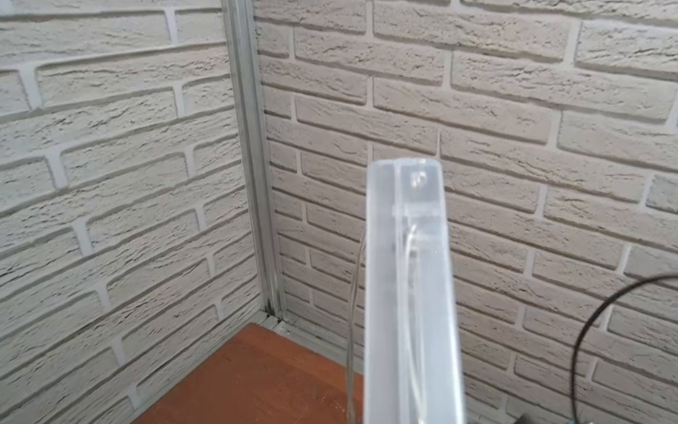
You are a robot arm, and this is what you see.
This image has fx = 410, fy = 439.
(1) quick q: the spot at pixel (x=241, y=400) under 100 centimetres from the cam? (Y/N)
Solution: Y
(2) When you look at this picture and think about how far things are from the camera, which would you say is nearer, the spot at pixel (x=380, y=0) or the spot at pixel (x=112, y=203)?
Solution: the spot at pixel (x=380, y=0)
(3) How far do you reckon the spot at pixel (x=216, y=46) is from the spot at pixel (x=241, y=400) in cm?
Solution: approximately 53.1 centimetres
